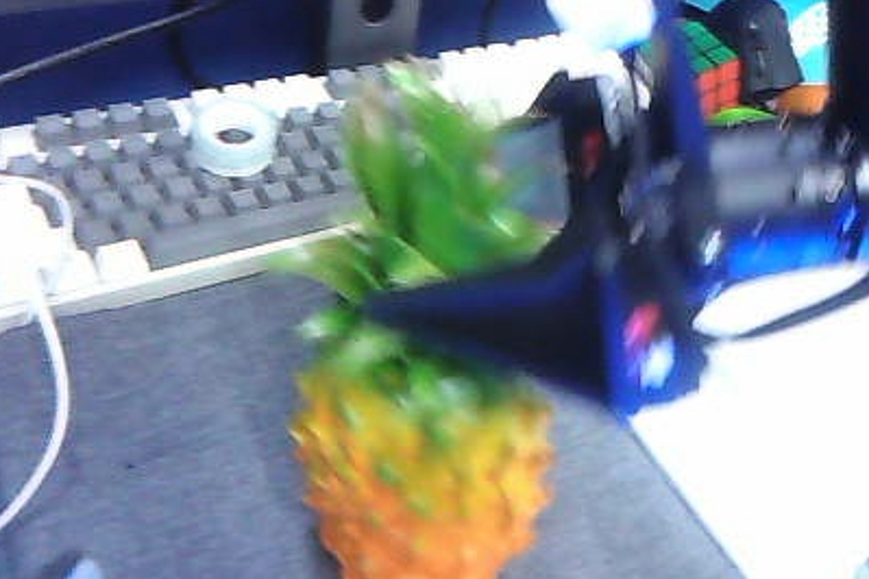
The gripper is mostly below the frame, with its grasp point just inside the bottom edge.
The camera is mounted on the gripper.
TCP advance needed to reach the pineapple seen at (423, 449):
188 millimeters
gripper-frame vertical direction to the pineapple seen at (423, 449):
down
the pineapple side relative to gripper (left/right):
left
